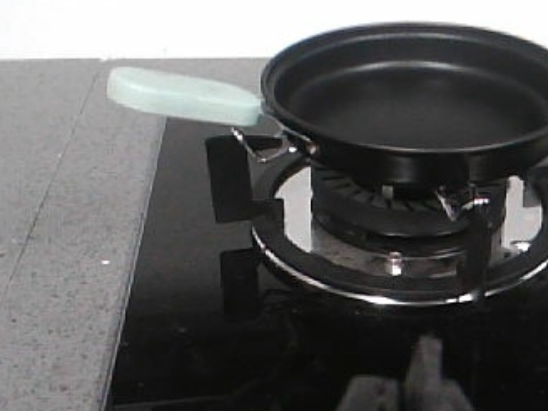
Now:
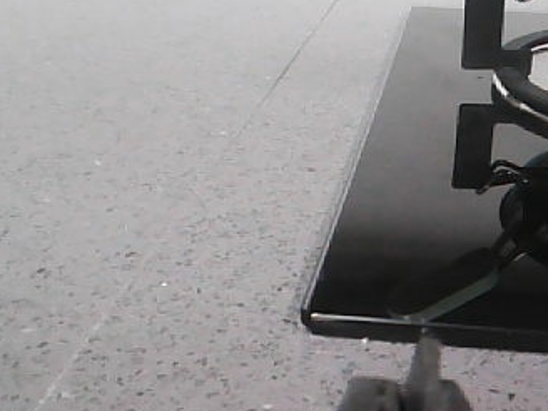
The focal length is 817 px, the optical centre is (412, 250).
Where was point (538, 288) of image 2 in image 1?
out of view
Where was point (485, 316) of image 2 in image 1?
out of view
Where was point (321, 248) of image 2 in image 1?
out of view
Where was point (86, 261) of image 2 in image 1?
out of view
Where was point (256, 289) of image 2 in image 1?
out of view
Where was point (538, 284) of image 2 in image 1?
out of view
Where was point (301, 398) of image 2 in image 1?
out of view
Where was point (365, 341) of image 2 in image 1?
out of view
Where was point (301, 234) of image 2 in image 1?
out of view
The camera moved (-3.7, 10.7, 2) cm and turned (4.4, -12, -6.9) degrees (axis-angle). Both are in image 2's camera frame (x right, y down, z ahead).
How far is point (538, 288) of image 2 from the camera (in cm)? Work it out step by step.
In image 1: out of view, so can't triangulate
Estimated depth ≈ 26.3 cm
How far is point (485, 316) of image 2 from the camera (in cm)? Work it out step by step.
In image 1: out of view, so can't triangulate
Estimated depth ≈ 24.7 cm
